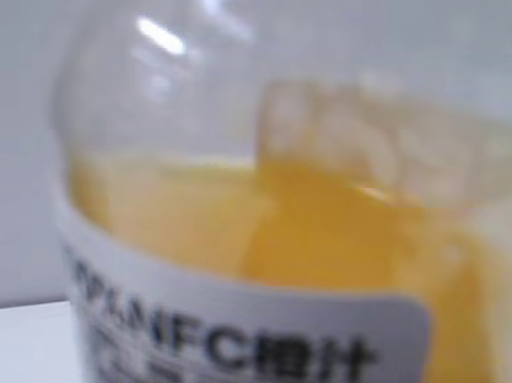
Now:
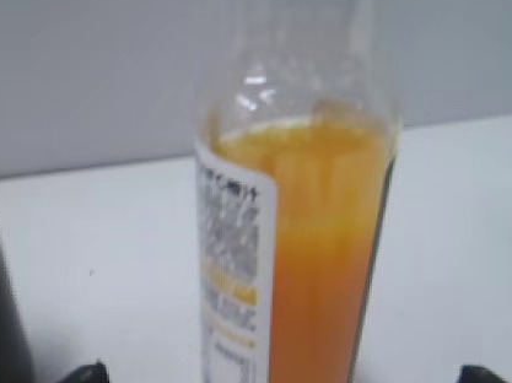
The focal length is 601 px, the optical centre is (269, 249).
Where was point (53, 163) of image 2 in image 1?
out of view
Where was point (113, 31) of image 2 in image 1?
[79, 145]
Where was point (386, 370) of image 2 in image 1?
out of view
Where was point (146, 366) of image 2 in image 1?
out of view
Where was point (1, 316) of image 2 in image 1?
out of view
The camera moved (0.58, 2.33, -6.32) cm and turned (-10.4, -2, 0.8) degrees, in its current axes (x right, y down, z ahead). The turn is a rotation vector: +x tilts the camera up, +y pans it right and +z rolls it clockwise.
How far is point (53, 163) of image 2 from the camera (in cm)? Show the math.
Match in image 1: out of view, so can't triangulate
Estimated depth ≈ 36.3 cm
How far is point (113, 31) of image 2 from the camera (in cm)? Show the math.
Match in image 1: (79, 145)
Lens distortion: small
Without the rotation = (79, 145) rotated by (10.4, 2, -0.8) degrees = (91, 32)
Disparity in x = 91 - 113 = -22 px
Pixels from centre = 91 - 269 = -178 px
Depth = (focal length × move right - pixels from centre × move ahead) / disparity = (601 × 0.58 - (-178) × (-6.32)) / (-22) = (348.58 - 1124.96) / (-22) = -776.38 / (-22) = 35.3 cm
